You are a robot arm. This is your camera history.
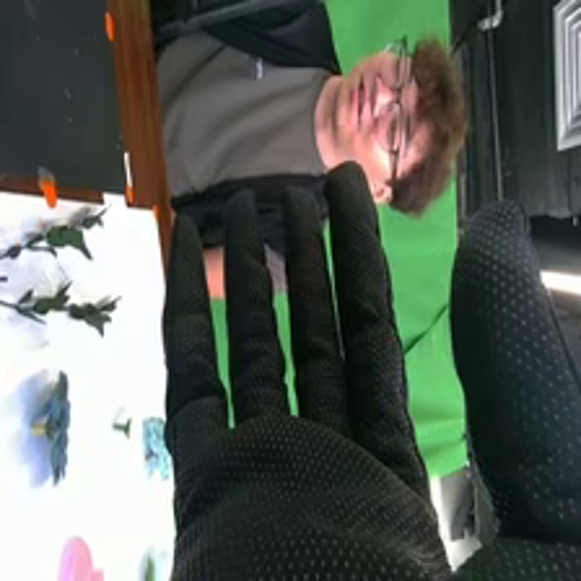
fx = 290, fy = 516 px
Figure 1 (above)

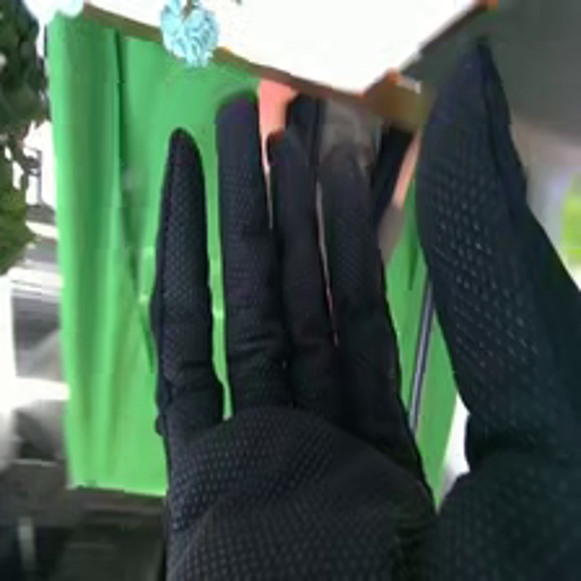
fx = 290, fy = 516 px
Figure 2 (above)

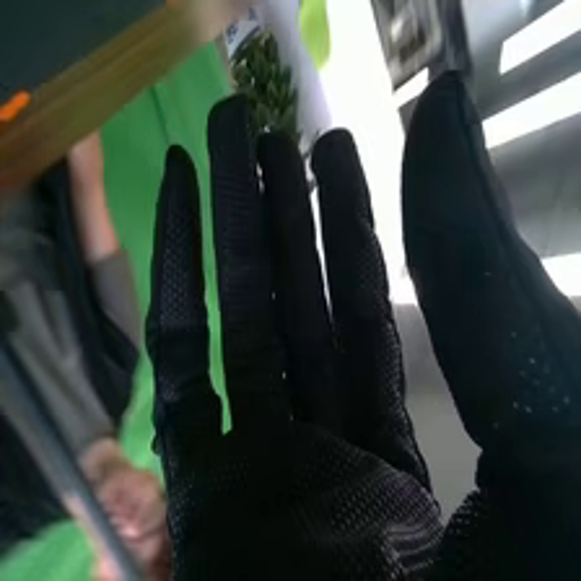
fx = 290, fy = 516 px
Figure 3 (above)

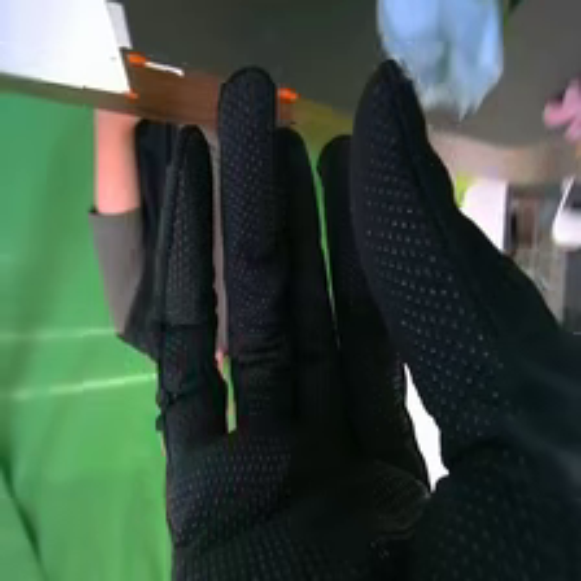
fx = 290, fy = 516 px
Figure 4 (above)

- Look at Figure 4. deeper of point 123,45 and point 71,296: point 71,296
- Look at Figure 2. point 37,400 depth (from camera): 297.0 centimetres
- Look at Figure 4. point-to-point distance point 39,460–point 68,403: 14.8 centimetres
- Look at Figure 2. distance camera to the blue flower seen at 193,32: 21.9 centimetres
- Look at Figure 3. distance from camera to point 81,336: 66.8 centimetres
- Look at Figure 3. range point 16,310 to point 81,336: 11.5 centimetres
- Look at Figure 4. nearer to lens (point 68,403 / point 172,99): point 172,99
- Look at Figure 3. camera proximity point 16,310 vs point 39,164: point 39,164
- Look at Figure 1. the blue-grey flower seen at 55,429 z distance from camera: 21.2 centimetres
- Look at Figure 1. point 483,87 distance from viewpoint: 236.9 centimetres
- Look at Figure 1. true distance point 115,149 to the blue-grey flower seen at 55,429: 19.9 centimetres
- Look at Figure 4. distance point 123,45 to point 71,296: 113.9 centimetres
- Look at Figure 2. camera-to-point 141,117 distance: 122.3 centimetres
